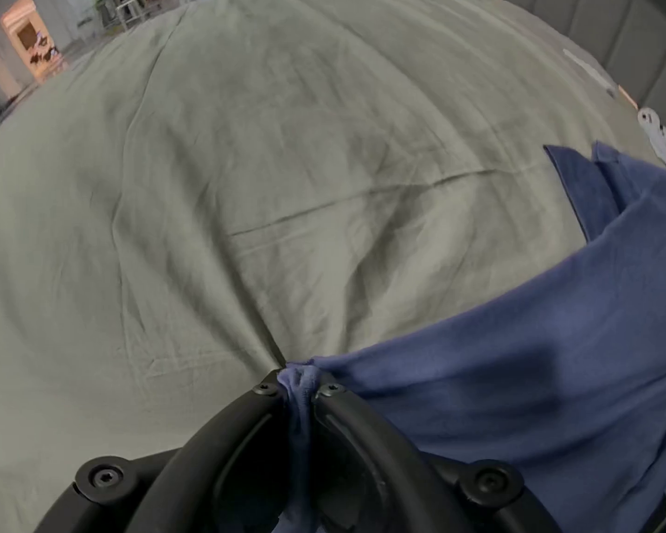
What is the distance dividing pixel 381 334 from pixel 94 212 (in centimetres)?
17.1

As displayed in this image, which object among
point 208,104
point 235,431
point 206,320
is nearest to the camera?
point 235,431

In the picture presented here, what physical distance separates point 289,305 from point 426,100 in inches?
6.37

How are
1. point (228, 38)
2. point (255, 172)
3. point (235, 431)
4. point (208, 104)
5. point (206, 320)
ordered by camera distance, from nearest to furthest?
point (235, 431) → point (206, 320) → point (255, 172) → point (208, 104) → point (228, 38)

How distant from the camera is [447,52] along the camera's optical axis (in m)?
0.19

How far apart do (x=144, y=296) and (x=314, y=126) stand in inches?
4.94

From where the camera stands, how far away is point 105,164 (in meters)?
0.13

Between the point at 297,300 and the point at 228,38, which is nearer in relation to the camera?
the point at 297,300

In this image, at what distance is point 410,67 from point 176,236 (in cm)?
21.5

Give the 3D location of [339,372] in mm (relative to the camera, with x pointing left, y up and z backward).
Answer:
(-3, -43, -103)

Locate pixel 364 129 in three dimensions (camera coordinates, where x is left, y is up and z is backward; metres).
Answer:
(-0.019, 0.077, -0.136)

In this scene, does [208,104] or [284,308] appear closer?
[284,308]

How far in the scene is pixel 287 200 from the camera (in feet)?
0.38

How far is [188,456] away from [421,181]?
0.14m

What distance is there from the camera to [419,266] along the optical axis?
0.11 meters

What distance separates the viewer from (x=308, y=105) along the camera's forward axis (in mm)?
145

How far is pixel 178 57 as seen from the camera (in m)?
0.19

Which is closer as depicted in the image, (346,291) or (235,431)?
(235,431)

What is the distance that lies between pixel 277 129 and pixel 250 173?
0.04 metres

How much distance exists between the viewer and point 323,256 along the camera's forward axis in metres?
0.11

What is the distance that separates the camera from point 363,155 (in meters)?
0.13

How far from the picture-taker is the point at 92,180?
0.12 metres

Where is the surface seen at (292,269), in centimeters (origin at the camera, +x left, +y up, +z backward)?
(1.6, -0.1, -10.4)
